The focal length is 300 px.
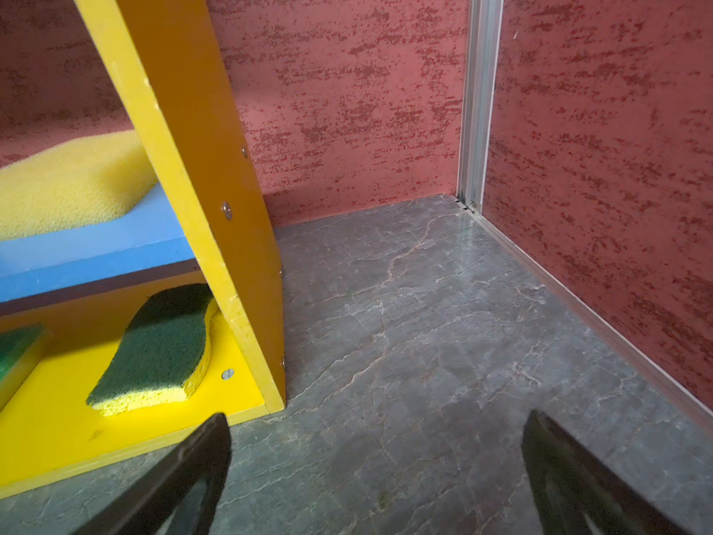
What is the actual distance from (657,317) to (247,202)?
372 millimetres

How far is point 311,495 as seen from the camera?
0.187 metres

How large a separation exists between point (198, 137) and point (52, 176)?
0.246 ft

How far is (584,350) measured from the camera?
0.766 ft

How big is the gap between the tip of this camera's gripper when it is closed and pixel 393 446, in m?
0.125

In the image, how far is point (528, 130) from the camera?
1.207ft

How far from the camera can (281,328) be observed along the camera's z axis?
0.287 m

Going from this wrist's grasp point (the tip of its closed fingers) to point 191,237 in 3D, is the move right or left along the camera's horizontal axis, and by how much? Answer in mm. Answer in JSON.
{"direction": "left", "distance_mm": 82}

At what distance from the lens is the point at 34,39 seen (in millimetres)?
334

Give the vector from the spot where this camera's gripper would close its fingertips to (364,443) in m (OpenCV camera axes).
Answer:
(0.002, 0.063, 0.110)

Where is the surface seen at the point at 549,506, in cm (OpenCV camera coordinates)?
(5.2, 6.0, 8.0)

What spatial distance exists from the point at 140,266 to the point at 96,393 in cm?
13.7

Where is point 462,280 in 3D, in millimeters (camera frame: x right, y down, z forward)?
(115, 12, 318)

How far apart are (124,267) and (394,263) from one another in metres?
0.261

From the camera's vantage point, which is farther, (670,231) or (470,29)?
(470,29)

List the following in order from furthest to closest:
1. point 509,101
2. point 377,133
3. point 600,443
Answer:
point 377,133 → point 509,101 → point 600,443

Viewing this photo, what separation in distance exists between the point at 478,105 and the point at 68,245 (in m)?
0.474

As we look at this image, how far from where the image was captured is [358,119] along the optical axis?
0.437m

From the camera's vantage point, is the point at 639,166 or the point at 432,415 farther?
the point at 639,166

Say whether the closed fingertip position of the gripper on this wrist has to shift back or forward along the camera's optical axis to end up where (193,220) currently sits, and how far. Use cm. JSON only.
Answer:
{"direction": "forward", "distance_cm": 4.9}

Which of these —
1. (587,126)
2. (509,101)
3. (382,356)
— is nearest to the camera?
(382,356)

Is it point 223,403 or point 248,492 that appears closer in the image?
point 248,492

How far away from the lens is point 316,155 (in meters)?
0.451

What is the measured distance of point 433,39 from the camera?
40.4 centimetres

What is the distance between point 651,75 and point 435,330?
10.17 inches

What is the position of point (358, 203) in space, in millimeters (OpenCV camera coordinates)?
(5, -103, 505)

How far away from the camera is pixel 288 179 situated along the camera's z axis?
46.1 cm
